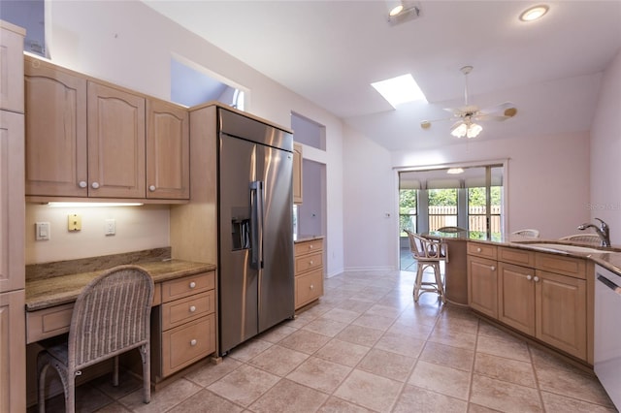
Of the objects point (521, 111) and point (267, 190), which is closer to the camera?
point (267, 190)

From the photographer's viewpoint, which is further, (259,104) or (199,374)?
(259,104)

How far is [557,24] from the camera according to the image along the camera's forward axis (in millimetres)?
2807

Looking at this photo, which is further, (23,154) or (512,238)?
(512,238)

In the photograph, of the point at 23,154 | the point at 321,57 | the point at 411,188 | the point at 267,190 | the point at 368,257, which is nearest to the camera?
the point at 23,154

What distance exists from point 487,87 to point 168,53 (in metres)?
4.20

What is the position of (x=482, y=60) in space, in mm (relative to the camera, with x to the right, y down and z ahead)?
(2065, -1751, 3502)

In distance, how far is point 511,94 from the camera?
4.34 m

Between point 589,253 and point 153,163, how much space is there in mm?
3385

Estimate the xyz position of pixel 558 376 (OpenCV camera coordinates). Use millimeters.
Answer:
(1817, 1248, 2141)

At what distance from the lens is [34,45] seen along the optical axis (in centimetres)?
206

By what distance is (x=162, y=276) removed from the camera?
2.01 m

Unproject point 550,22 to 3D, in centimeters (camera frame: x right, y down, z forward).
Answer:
(228, -175, 278)

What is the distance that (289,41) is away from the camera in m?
3.12

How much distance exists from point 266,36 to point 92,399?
3392 mm

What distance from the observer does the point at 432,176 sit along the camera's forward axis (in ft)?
29.1

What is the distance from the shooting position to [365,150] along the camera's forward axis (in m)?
5.90

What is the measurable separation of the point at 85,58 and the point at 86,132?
74 centimetres

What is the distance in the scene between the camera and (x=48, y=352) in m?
1.68

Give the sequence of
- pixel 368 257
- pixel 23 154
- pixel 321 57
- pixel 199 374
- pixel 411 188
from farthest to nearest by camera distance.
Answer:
pixel 411 188
pixel 368 257
pixel 321 57
pixel 199 374
pixel 23 154

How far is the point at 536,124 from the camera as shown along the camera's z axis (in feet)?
15.3

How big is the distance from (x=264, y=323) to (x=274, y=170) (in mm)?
1517

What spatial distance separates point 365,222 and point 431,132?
2.08m
